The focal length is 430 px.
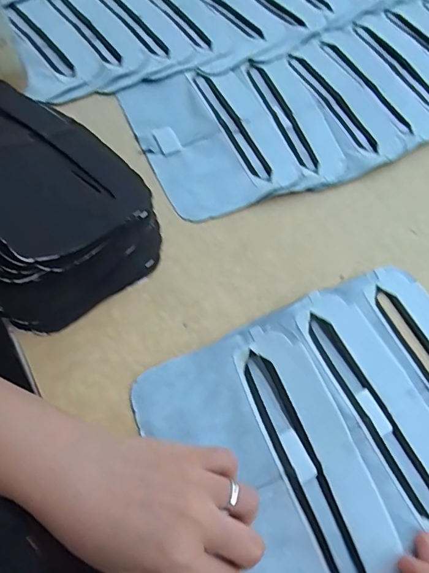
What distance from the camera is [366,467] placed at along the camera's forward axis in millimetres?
294

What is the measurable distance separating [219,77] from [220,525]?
0.427 metres

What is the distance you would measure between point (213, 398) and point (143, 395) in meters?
0.050

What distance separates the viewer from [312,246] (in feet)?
1.256

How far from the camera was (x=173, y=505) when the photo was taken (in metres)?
0.228

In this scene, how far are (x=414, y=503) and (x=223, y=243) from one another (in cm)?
23.8

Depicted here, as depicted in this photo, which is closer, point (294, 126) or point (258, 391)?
point (258, 391)

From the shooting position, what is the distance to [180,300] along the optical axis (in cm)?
34.7

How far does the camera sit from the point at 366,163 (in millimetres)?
422

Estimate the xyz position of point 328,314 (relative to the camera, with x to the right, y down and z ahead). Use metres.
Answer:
(0.091, 0.022, 0.346)

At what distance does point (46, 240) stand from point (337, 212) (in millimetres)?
254

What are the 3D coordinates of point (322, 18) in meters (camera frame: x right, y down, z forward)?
(0.129, -0.318, 0.515)

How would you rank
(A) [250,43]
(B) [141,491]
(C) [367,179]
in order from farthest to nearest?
(A) [250,43]
(C) [367,179]
(B) [141,491]

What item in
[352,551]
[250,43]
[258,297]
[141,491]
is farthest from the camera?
[250,43]

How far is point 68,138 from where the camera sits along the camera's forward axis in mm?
360

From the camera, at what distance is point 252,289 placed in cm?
35.9

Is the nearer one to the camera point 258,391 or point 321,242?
point 258,391

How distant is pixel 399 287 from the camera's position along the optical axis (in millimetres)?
366

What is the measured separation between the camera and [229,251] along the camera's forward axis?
374mm

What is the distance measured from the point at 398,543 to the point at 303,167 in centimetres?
31.2

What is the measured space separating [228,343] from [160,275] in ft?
0.268

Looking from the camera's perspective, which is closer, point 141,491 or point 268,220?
point 141,491

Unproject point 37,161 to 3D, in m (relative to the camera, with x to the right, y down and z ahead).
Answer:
(-0.132, -0.093, 0.324)
